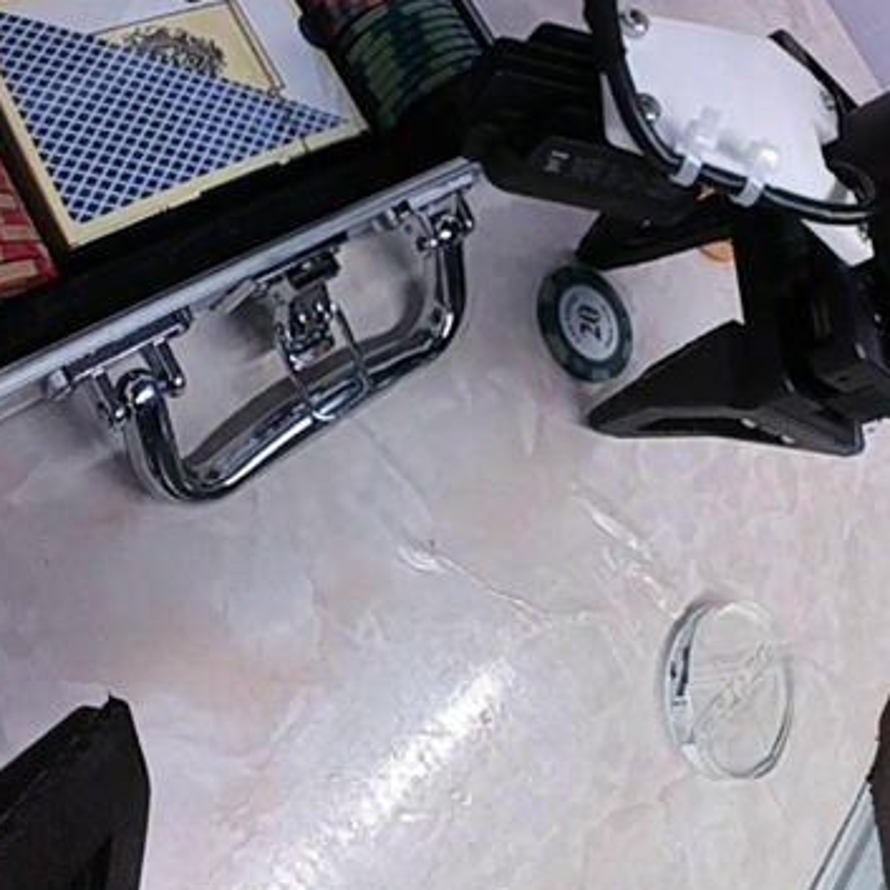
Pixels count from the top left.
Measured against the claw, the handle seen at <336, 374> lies left.
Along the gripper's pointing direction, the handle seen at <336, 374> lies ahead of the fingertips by five inches.
